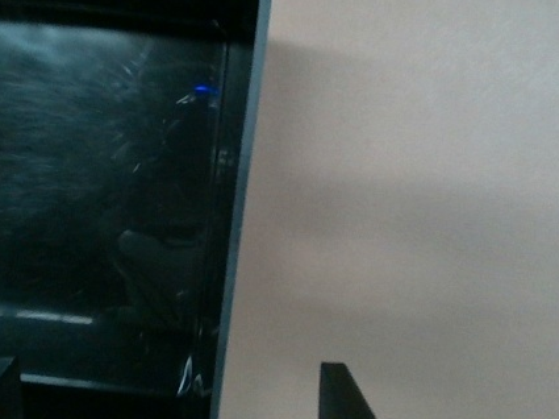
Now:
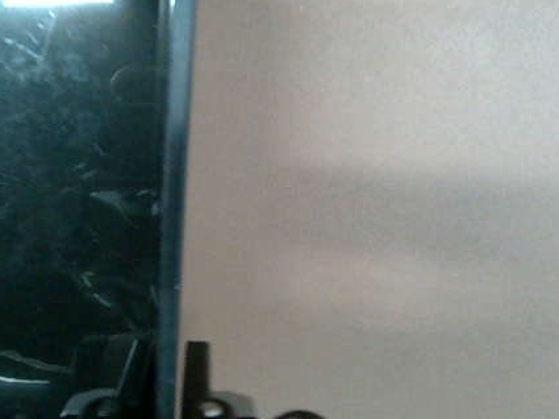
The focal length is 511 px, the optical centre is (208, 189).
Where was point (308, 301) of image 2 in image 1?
[303, 260]
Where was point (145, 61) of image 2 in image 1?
[201, 88]
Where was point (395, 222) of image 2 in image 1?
[367, 207]
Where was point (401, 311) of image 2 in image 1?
[368, 271]
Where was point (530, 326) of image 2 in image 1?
[458, 286]
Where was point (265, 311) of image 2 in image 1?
[272, 266]
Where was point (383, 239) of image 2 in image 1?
[358, 219]
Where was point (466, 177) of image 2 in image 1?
[417, 179]
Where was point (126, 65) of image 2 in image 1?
[188, 90]
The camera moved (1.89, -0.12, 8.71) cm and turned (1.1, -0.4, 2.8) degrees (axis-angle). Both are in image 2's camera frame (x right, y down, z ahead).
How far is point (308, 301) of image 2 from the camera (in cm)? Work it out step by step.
Match in image 1: (303, 260)
Lens distortion: small
With the camera's turn undone = (303, 260) rotated by (-1.1, 0.4, -2.8) degrees = (311, 265)
Disparity in y = 265 − 301 = -36 px
Pixels from centre = 265 − 189 = 76 px
Depth = (focal length × move down − pixels from centre × move ahead) ÷ disparity = (511 × (-0.12) − 76 × 8.71) ÷ (-36) = (-61.32 − 661.96) ÷ (-36) = -723.28 ÷ (-36) = 20.1 cm
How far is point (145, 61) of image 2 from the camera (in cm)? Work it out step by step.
Match in image 1: (201, 88)
Lens distortion: small
With the camera's turn undone = (201, 88) rotated by (-1.1, 0.4, -2.8) degrees = (200, 99)
Disparity in x = 200 − 145 = 55 px
Pixels from centre = 200 − 208 = -8 px
Depth = (focal length × move right − pixels from centre × move ahead) ÷ disparity = (511 × 1.89 − (-8) × 8.71) ÷ 55 = (965.79 − (-69.68)) ÷ 55 = 1035.47 ÷ 55 = 18.8 cm
